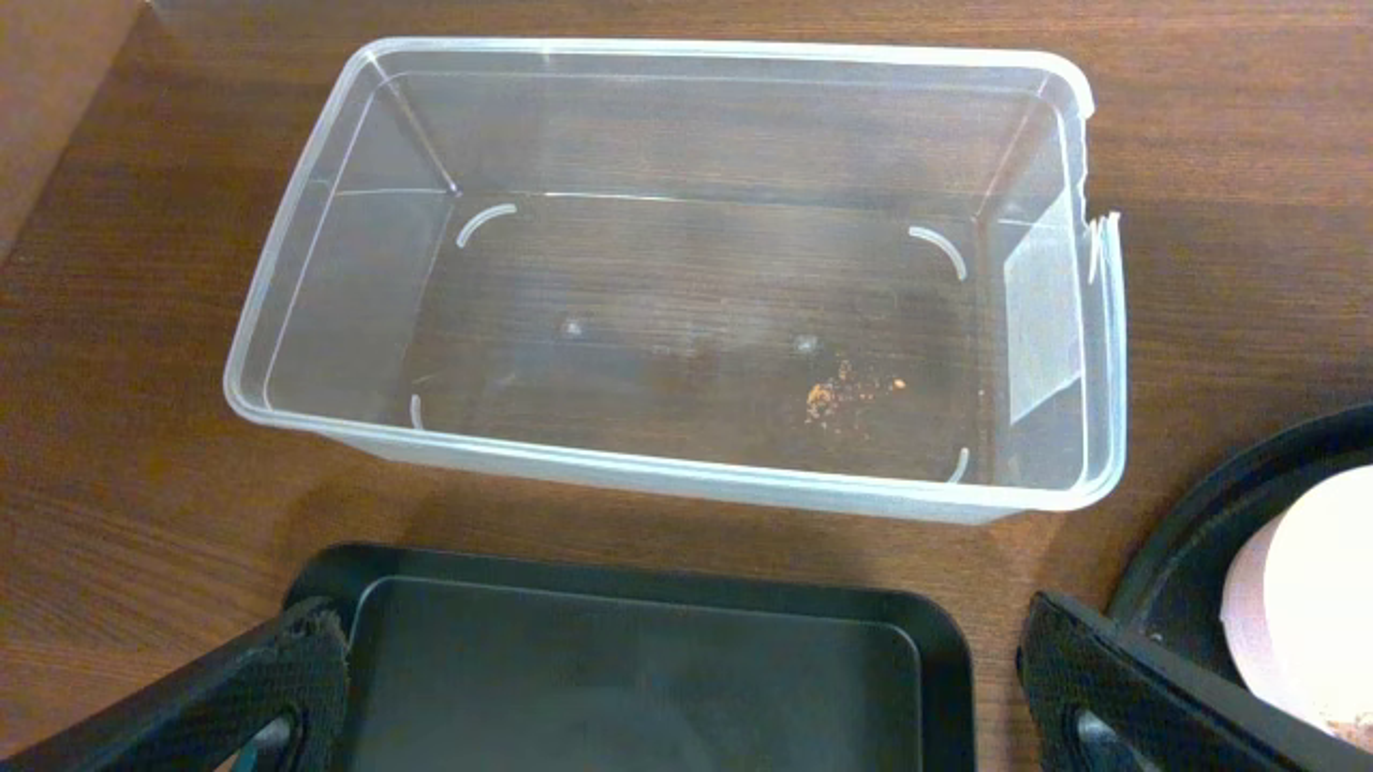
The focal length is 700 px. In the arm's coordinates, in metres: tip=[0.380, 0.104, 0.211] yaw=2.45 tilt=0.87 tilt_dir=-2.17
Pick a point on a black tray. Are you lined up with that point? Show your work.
Black tray: pixel (537, 665)
Spot straight below the gripper: (742, 668)
Offset right in the picture ≈ -0.087 m
Offset up in the picture ≈ 0.000 m
Picture right, in the arm's axes = (cos(yaw), sin(yaw)) = (cos(2.45), sin(2.45)) = (-0.770, 0.638)
Picture up, in the arm's axes = (-sin(yaw), cos(yaw)) = (-0.638, -0.770)
Move = offset right × picture right + offset up × picture up = -0.087 × (-0.770, 0.638) + 0.000 × (-0.638, -0.770) = (0.067, -0.056) m
New position = tip + move = (0.380, 0.104) + (0.067, -0.056) = (0.447, 0.048) m
Distance to move = √(0.067² + (-0.056)²) = 0.087 m
Lined up (within 0.02 m)? 0.087 ≥ 0.02, so no
